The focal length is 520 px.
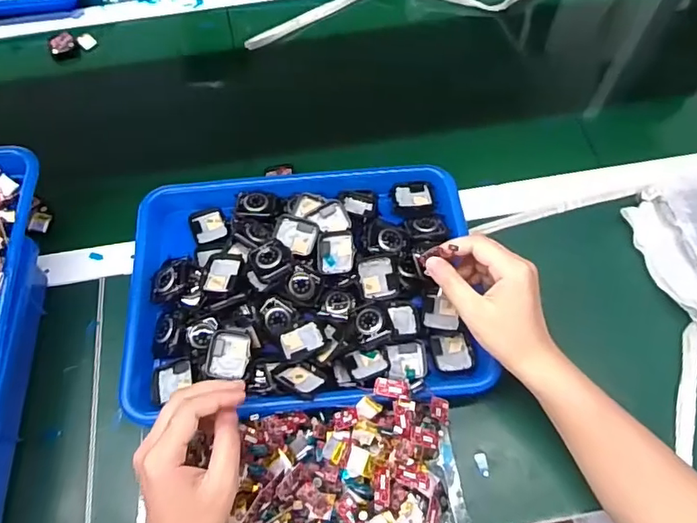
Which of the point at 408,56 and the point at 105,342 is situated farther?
the point at 408,56

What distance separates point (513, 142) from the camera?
0.650 m

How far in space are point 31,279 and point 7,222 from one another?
0.189 feet

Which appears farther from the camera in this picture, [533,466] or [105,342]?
[105,342]

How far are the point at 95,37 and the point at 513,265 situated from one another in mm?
685

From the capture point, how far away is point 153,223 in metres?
0.526

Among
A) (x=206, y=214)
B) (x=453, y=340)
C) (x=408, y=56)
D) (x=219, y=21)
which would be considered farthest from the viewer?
(x=408, y=56)

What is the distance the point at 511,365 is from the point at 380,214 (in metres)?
0.203

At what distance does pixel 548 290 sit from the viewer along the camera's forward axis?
0.550 metres

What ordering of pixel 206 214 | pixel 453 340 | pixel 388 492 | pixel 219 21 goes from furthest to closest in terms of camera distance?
pixel 219 21 → pixel 206 214 → pixel 453 340 → pixel 388 492

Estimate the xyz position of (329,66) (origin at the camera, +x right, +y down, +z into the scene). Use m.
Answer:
(-0.038, -0.382, 1.027)

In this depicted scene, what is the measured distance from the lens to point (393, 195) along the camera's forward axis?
547 mm

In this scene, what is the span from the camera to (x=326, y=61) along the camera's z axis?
3.339ft

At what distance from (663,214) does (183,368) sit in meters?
0.477

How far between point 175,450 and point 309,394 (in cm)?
11.7

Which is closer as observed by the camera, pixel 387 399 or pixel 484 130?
pixel 387 399

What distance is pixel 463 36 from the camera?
3.645 ft

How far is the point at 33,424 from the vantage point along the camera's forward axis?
1.541 ft

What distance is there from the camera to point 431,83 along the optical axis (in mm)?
1151

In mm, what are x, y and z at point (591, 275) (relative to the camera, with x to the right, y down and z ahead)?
(244, 15, 539)

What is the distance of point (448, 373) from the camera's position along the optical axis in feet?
1.511

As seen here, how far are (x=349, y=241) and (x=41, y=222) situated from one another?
35.3 cm

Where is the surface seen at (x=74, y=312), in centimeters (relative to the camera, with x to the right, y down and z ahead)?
(-27.5, 5.1, 51.5)
